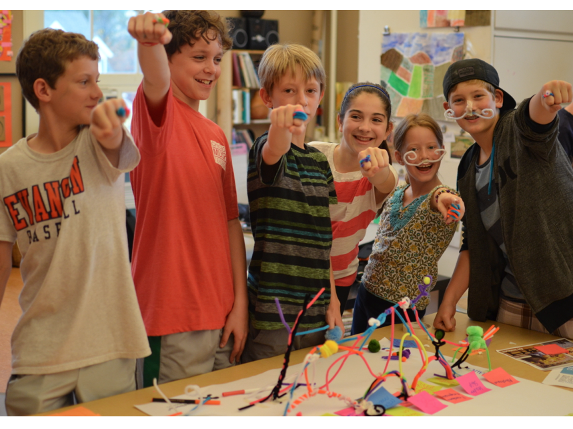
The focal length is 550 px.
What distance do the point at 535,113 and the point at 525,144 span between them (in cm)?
11

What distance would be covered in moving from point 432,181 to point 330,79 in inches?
153

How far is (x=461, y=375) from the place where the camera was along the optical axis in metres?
1.25

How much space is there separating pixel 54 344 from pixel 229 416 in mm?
385

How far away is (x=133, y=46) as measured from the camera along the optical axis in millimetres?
4779

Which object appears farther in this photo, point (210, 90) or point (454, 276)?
point (454, 276)

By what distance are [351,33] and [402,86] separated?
170cm

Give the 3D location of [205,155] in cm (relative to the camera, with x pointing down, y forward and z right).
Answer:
(-15, 134, -20)

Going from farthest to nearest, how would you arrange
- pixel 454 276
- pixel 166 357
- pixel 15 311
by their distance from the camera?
pixel 15 311, pixel 454 276, pixel 166 357

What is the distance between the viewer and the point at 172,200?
4.15 ft

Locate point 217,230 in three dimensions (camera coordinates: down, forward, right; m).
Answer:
(0.04, 1.33, -0.17)

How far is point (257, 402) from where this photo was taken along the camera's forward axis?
3.59 feet

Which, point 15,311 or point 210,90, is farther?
point 15,311

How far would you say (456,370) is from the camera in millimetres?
1285

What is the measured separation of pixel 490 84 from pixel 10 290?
311cm

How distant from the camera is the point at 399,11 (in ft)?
12.1

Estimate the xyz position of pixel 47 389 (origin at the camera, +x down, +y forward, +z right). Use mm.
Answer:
(351, 1092, -479)

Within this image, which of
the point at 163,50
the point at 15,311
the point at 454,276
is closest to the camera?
the point at 163,50

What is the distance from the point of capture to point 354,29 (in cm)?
519

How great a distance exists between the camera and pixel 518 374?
1.28m

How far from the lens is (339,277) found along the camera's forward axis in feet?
5.23

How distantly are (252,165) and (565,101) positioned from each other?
74 cm

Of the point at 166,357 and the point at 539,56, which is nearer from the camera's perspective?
the point at 166,357
